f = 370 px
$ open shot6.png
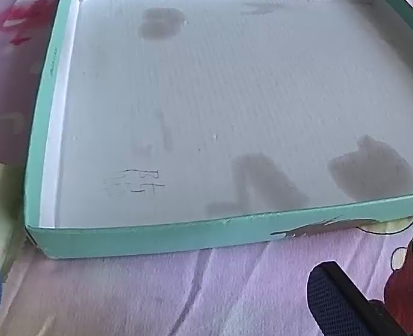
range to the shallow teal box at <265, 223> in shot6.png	148 mm
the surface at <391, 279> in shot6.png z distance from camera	158 mm
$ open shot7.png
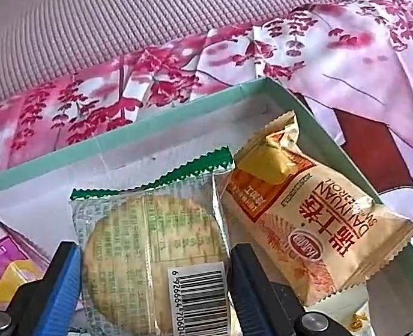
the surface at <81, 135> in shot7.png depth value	264 mm
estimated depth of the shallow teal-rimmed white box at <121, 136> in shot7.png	231 mm
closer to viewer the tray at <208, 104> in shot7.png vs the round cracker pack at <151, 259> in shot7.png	the round cracker pack
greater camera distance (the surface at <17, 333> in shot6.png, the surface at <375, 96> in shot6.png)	the surface at <375, 96> in shot6.png
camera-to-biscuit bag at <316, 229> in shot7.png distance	163 mm
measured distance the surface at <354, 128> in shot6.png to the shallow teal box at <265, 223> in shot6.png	104 mm
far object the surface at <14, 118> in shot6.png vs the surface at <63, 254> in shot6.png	the surface at <14, 118> in shot6.png
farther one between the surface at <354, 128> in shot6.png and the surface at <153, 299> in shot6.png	the surface at <354, 128> in shot6.png
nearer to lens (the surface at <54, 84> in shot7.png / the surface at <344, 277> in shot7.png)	the surface at <344, 277> in shot7.png
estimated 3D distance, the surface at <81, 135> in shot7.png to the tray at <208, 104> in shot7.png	99 mm
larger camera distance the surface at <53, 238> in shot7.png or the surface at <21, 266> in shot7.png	the surface at <53, 238> in shot7.png
